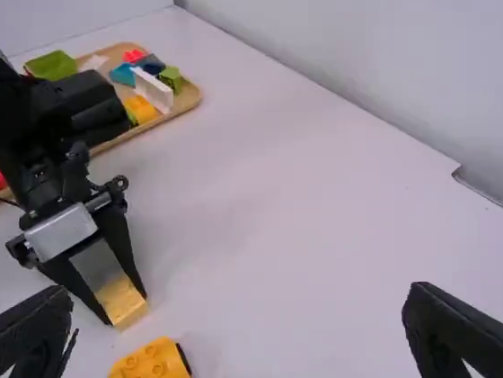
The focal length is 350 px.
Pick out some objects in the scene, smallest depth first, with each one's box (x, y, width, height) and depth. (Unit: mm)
1. white toy block: [131, 68, 43, 46], 531 mm
2. green toy block: [158, 66, 24, 28], 555 mm
3. blue toy block: [134, 54, 31, 22], 579 mm
4. red toy block: [123, 50, 22, 14], 626 mm

